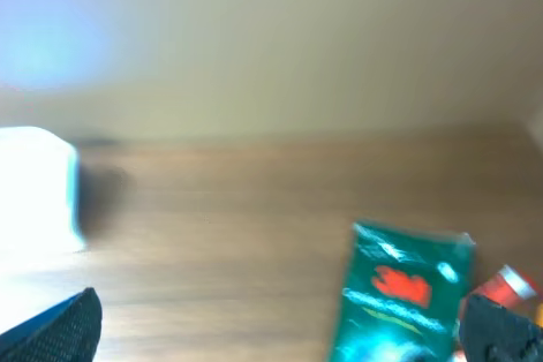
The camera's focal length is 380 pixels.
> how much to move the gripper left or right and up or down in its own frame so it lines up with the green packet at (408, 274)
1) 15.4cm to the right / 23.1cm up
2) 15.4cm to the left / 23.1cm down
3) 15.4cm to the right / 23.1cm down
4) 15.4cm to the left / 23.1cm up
3)
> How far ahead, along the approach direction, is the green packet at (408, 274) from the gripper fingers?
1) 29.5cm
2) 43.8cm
1)
